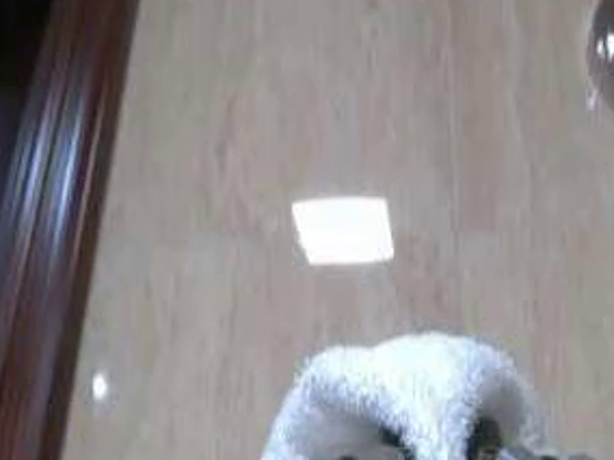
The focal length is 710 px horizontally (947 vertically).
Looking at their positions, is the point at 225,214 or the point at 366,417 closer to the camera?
the point at 366,417

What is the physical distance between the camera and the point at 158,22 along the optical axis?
57.4cm

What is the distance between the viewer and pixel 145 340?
475mm

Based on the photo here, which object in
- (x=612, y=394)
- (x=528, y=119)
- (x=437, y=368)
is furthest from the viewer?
(x=528, y=119)

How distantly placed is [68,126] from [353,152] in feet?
0.68

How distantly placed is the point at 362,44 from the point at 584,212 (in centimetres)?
19.3

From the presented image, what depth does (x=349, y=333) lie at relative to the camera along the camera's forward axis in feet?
1.48

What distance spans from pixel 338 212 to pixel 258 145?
0.07 meters

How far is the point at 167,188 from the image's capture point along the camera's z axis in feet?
1.69

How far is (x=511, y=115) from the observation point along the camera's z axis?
0.49m

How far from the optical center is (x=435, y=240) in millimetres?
465

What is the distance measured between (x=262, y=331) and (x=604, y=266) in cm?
22.5

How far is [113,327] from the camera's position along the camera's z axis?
482 millimetres

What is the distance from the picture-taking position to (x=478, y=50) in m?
0.52

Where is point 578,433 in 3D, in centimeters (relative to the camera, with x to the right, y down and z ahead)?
(16.3, 9.1, 40.4)

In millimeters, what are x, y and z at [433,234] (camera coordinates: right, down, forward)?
(87, 1, 467)

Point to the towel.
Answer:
(392, 400)
